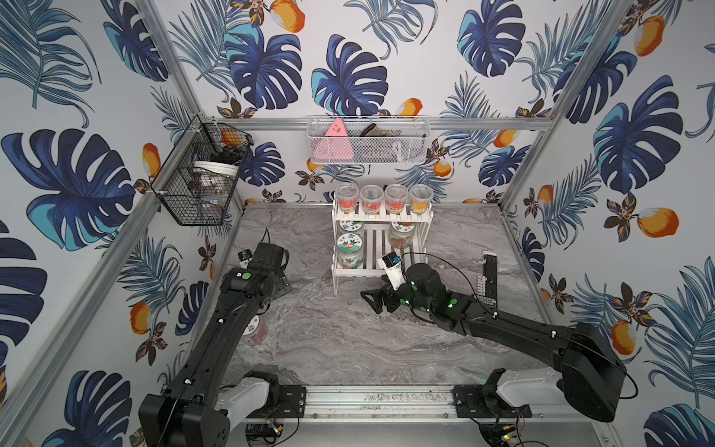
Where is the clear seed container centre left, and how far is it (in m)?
(371, 196), 0.792 m
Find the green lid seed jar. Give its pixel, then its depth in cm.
(345, 226), 88.0 cm
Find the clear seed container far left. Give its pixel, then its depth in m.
(346, 194), 0.796 m
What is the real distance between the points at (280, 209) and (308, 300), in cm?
47.2
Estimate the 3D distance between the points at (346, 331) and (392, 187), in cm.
47.6
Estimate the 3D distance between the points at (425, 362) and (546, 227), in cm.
65.4
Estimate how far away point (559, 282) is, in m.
0.943
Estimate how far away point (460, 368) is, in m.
0.821
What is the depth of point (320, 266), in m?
1.048
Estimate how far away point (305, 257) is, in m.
1.064
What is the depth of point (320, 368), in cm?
81.8
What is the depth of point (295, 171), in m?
1.153
